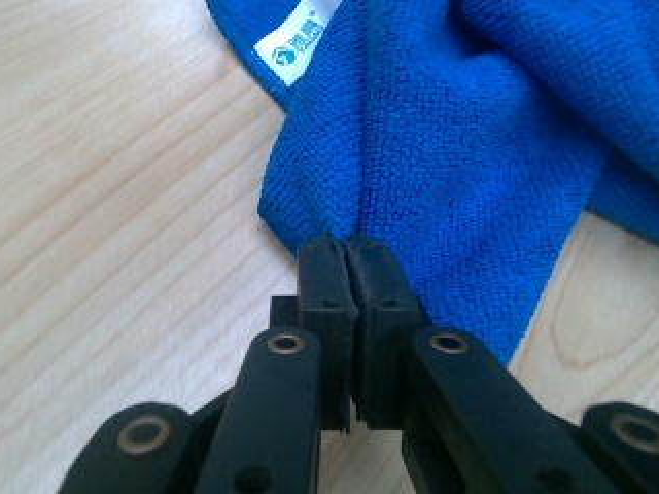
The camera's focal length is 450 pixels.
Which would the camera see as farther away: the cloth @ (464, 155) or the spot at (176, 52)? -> Farther: the spot at (176, 52)
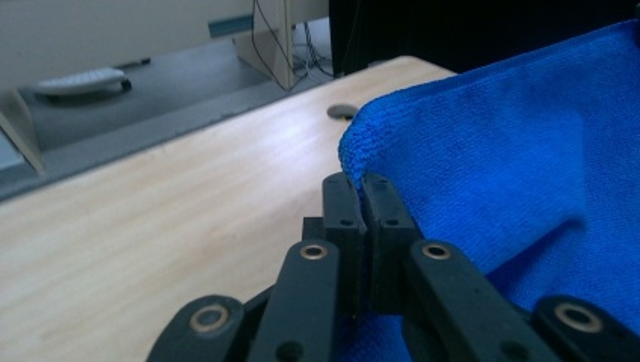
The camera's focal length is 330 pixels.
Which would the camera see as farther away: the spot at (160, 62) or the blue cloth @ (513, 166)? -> Farther: the spot at (160, 62)
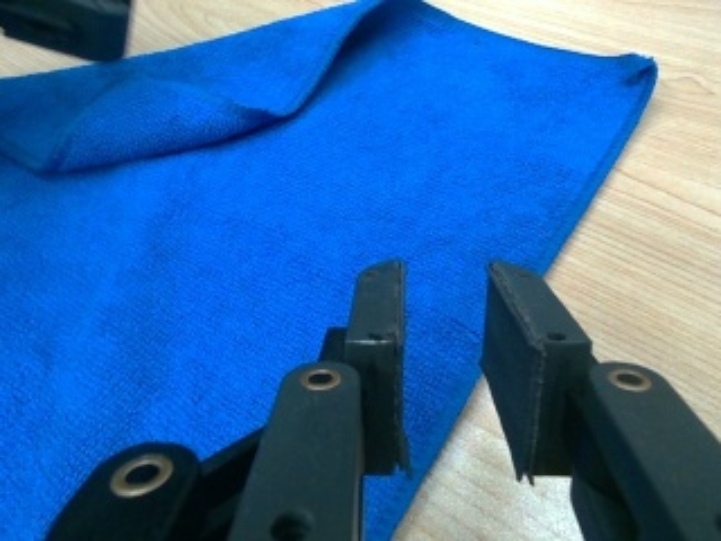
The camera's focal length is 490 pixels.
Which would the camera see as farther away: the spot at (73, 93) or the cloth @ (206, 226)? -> Farther: the spot at (73, 93)
